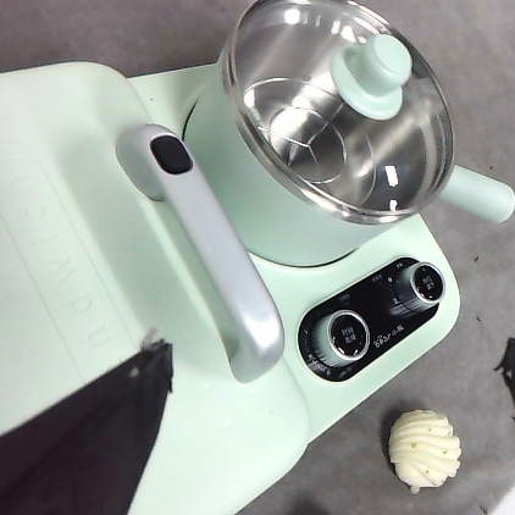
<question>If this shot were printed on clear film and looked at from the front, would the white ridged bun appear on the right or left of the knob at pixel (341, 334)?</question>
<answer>right</answer>
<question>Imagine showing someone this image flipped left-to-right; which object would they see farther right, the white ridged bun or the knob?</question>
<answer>the knob</answer>
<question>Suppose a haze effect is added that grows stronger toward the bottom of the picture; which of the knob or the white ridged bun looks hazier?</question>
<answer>the white ridged bun</answer>
